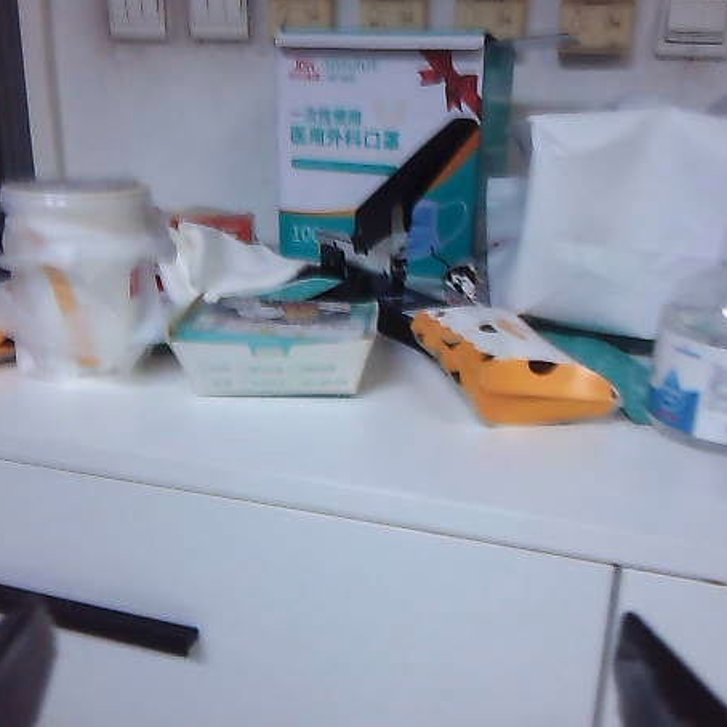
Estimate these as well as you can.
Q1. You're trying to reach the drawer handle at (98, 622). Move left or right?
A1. Left.

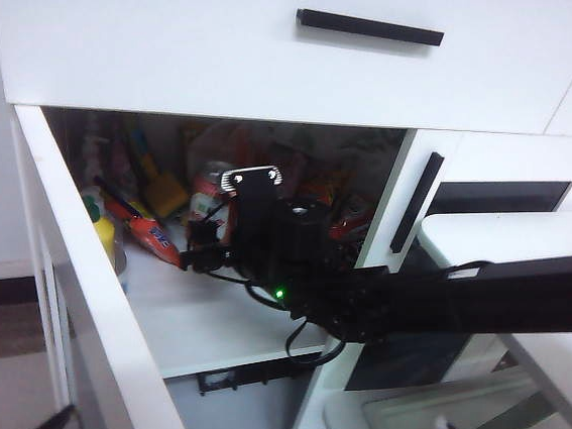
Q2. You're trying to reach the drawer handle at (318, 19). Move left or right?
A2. Right.

